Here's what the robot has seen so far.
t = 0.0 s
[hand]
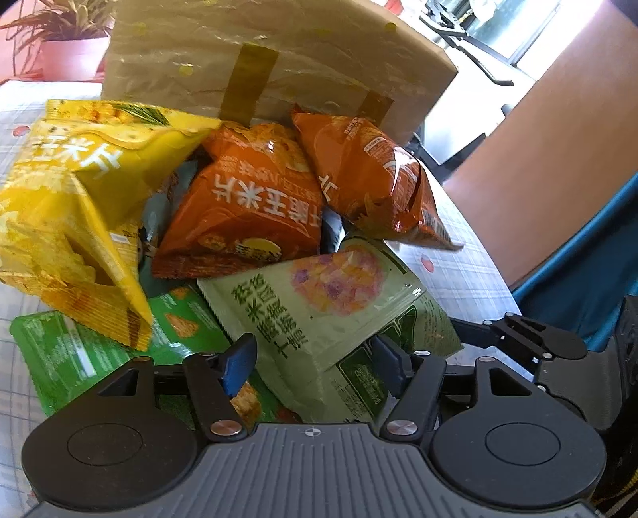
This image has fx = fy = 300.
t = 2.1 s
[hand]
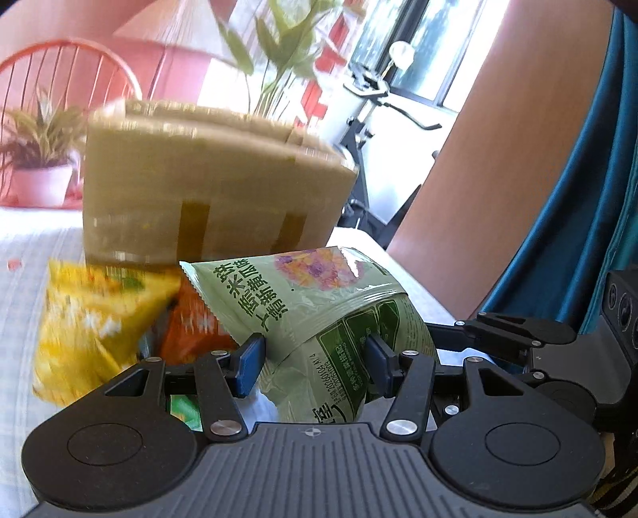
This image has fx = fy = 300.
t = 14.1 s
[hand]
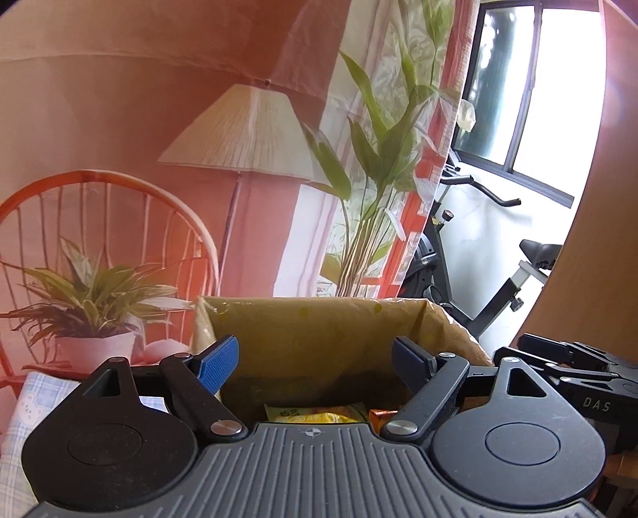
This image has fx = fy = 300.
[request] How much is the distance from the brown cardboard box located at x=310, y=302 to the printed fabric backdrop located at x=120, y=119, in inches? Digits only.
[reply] 11.8
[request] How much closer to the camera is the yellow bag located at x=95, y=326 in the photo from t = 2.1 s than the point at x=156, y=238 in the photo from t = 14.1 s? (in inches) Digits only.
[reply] 7.6
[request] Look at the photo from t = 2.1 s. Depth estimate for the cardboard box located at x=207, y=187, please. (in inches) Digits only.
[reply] 9.8
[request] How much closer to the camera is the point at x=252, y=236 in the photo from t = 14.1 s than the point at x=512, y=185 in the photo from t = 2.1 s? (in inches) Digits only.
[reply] 2.7
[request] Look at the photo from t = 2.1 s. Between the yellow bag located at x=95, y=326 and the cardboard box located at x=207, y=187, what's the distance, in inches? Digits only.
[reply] 6.1
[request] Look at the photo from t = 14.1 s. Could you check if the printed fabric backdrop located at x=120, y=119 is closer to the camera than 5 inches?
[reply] no
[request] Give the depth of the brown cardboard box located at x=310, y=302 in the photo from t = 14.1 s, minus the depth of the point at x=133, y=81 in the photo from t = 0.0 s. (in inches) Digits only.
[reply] 6.6
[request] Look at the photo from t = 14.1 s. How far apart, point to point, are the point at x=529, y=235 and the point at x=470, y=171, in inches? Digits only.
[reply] 19.5
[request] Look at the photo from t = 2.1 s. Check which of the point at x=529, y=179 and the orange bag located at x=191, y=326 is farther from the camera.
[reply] point at x=529, y=179
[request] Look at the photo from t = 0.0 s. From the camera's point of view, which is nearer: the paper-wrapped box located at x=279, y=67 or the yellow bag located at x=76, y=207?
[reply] yellow bag
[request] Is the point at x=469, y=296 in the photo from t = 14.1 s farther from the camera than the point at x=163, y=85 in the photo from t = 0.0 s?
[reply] yes
